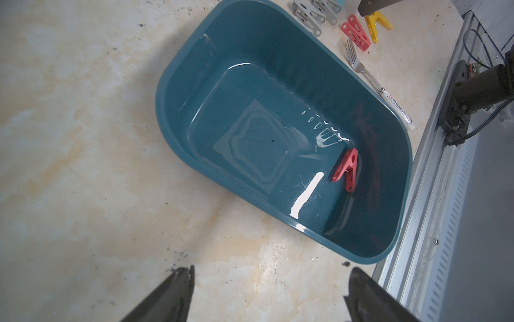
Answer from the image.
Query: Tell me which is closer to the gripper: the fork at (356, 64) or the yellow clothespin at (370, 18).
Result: The fork
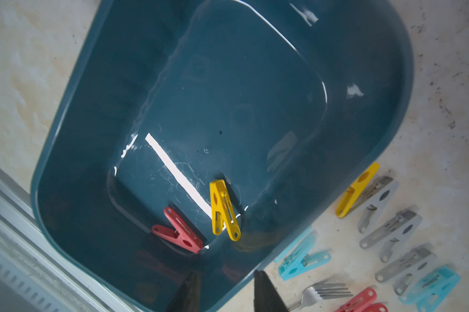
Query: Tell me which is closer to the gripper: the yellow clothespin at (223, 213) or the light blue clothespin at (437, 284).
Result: The yellow clothespin
